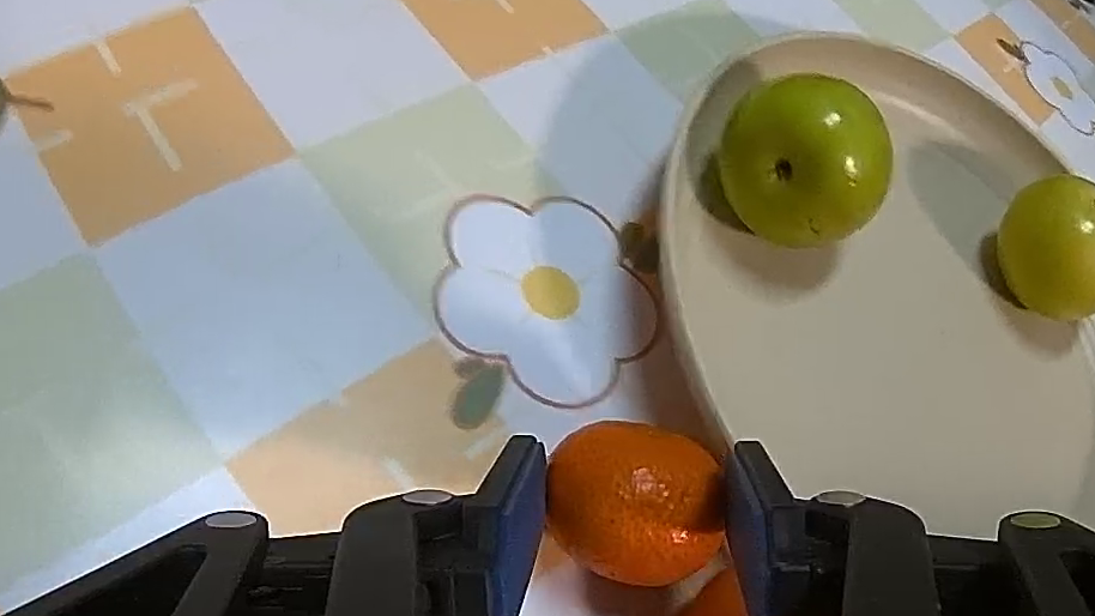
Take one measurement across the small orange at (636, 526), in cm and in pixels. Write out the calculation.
Real size ≈ 2.9 cm
Endpoints: (636, 423), (636, 587)
Apparent size = 587 - 423 = 164 px
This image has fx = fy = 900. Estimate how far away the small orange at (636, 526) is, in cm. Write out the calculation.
Depth = focal length × real size / apparent size = 900 × 2.9 / 164 = 15.9 cm
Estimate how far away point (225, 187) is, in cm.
18.8
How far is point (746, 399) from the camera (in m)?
0.21
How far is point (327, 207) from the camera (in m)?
0.20
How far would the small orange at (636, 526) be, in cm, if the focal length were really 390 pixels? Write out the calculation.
Depth = focal length × real size / apparent size = 390 × 2.9 / 164 = 6.9 cm
